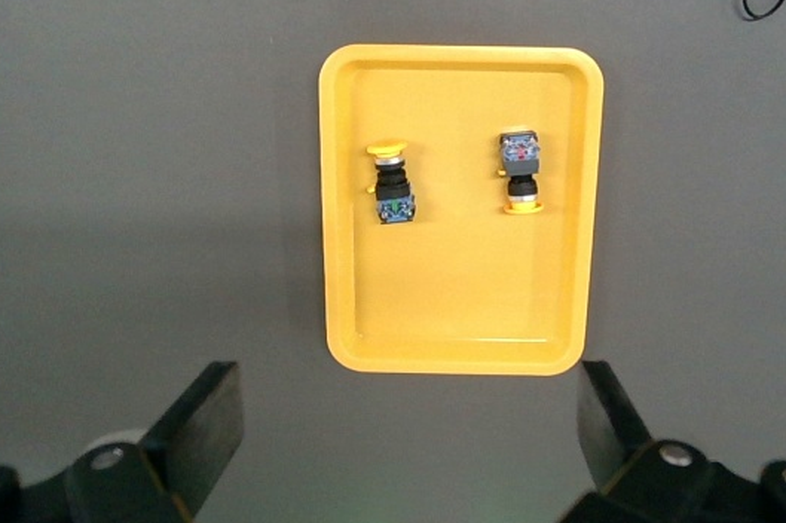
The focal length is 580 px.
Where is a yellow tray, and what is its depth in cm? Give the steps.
Position in the image: (470, 287)
Opposite edges: (455, 371), (462, 46)
Apparent span = sqrt((462 - 455)^2 + (371 - 46)^2) = 325 px
True span: about 33.2 cm
Distance = focal length * true span / apparent span = 580 * 33.2 / 325 = 59.2 cm
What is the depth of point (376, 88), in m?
0.563
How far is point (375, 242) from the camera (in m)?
0.598
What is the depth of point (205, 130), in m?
0.579
